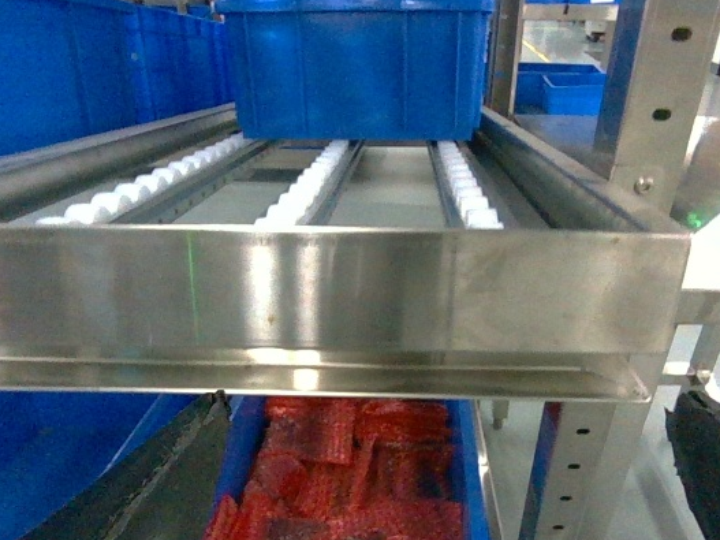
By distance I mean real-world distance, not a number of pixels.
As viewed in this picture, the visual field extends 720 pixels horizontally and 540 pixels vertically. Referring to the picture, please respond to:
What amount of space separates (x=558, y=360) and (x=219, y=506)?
54.9 cm

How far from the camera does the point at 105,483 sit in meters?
0.074

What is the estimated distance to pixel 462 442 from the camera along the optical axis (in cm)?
70.8

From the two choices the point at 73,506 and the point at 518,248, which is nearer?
the point at 73,506

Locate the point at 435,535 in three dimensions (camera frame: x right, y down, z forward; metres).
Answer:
(0.091, 0.322, 0.652)

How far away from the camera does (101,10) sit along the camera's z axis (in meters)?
0.681

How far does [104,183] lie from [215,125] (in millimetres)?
335

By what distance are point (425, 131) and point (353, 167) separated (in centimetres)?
10.8

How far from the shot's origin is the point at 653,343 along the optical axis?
0.275 m

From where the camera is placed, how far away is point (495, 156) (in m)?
0.661

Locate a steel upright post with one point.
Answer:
(592, 492)

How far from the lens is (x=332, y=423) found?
856 mm

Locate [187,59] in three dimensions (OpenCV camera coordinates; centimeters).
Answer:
(-27.3, -33.6, 90.1)

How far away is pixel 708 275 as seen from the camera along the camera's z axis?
1.542ft

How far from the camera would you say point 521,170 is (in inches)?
20.96

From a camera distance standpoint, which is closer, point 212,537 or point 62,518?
point 62,518

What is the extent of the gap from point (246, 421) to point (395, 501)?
0.852 feet

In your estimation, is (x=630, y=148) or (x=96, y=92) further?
(x=96, y=92)
